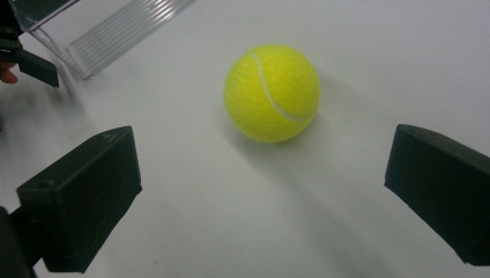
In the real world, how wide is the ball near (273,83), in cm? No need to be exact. Maybe 6 cm.
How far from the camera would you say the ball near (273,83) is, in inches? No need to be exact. Roughly 6 in from the viewpoint.
